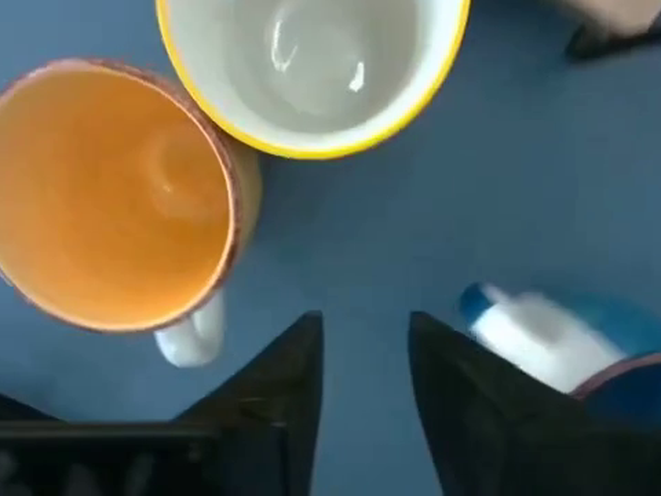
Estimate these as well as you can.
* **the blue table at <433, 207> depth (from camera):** 0.221 meters
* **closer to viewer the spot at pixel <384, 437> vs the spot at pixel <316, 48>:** the spot at pixel <316, 48>
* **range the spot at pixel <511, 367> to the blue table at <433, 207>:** 0.152 meters
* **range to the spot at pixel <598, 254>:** 0.230 meters
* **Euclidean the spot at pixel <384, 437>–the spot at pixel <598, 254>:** 0.151 meters
